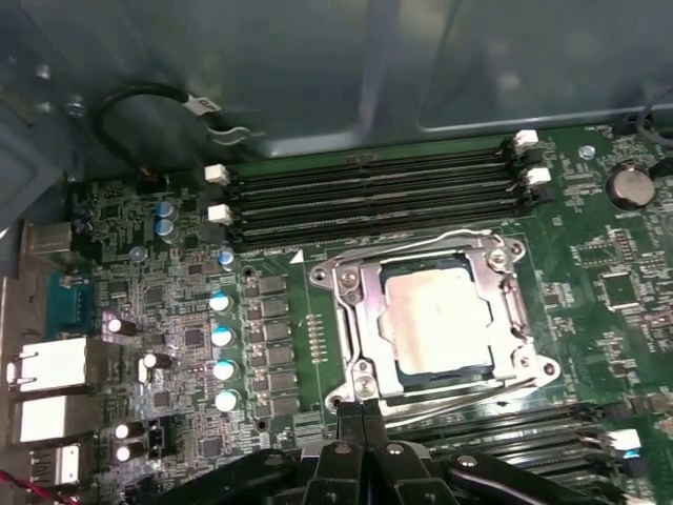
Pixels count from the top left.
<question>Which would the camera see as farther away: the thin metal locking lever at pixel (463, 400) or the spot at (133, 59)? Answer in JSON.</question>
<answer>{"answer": "thin metal locking lever at pixel (463, 400)"}</answer>
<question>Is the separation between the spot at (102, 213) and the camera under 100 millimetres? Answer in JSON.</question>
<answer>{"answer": false}</answer>
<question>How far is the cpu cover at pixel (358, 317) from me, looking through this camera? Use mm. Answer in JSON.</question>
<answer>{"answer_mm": 182}</answer>
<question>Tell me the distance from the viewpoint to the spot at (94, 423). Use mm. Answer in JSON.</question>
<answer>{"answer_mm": 163}</answer>
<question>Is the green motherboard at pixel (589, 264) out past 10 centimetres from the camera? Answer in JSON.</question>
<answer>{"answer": true}</answer>
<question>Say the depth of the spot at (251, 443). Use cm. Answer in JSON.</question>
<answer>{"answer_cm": 17.1}</answer>
